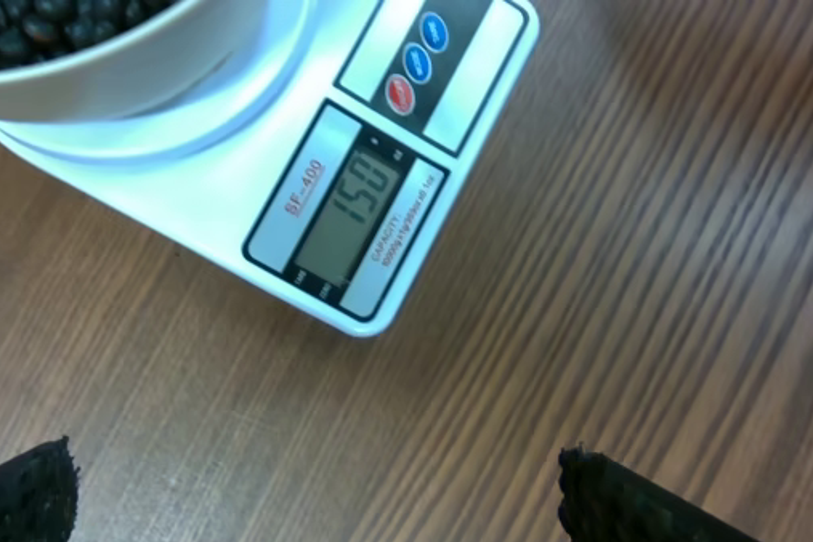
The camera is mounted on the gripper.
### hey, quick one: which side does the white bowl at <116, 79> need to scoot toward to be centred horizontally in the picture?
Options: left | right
right

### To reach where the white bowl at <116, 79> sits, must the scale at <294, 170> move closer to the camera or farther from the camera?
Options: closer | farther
closer

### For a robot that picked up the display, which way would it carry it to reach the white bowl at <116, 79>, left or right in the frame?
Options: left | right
left

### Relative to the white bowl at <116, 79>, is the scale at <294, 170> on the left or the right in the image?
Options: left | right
right

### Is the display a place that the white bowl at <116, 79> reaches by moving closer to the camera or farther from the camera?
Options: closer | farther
farther

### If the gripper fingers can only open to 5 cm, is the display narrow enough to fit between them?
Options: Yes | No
Yes

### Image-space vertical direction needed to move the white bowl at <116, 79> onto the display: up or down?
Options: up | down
down

